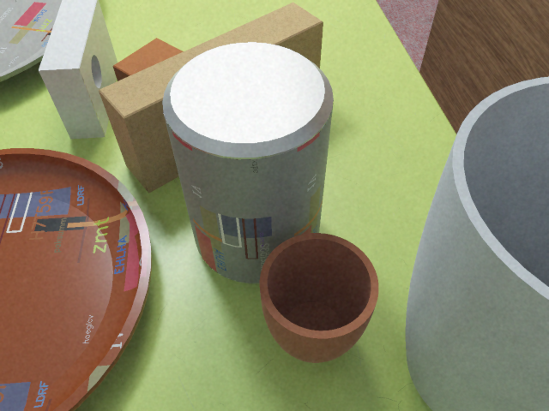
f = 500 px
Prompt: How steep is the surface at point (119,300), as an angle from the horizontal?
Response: 21°.

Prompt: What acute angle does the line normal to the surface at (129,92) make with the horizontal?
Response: 90°.

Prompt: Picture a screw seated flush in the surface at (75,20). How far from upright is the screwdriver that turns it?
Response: 0°.

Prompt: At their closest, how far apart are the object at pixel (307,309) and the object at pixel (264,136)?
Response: 7 mm.

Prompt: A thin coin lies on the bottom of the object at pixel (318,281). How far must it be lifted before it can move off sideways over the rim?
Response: 49 mm.

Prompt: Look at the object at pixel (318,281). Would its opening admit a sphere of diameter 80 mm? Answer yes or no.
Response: No.

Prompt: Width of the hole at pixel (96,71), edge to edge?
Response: 22 mm.

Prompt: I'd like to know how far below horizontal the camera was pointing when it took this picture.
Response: 53°.

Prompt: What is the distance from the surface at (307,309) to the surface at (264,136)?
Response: 110 mm.

